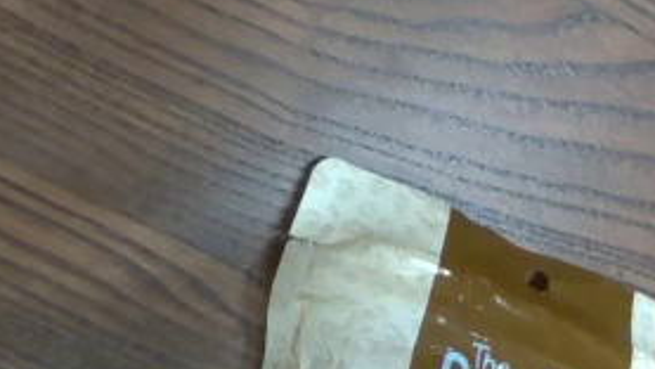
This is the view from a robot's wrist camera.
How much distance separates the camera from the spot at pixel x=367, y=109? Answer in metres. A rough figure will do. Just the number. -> 0.24
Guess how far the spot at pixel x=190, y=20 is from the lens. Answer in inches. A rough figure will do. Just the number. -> 9
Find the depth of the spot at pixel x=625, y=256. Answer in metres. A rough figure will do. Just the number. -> 0.25
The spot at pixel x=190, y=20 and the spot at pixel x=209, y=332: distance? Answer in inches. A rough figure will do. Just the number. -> 4
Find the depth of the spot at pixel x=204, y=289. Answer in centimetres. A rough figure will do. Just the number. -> 23
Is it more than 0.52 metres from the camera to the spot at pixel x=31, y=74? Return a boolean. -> false
